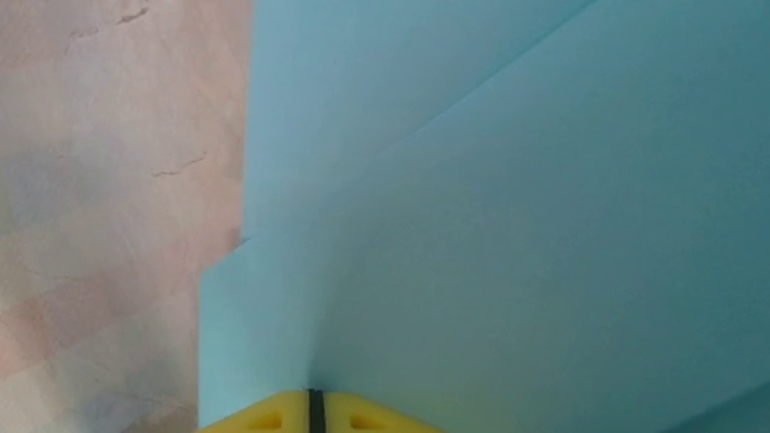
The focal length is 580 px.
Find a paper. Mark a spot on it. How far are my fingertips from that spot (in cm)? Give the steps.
Where the fingertips would meet: pixel (319, 423), depth ~ 9.3 cm
Paper: pixel (554, 288), depth ~ 6.1 cm
Forward = object depth - fingertip depth = 6.1 - 9.3 = -3.2 cm
Right of the fingertips ~ 2.4 cm
Down from the fingertips ~ -2.6 cm
Straight-line distance = sqrt(forward**2 + right**2 + down**2) = sqrt((-3.2)**2 + 2.4**2 + (-2.6)**2) = 4.8 cm
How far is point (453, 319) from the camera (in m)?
0.071
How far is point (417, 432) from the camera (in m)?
0.075
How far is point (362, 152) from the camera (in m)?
0.072
